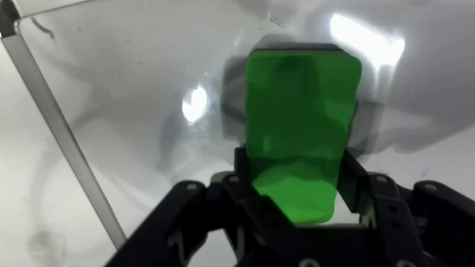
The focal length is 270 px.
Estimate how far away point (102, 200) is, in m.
0.213
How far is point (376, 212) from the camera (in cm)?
9.3
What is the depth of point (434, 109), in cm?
15.6
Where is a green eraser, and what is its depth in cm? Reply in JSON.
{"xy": [302, 111], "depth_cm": 13.7}
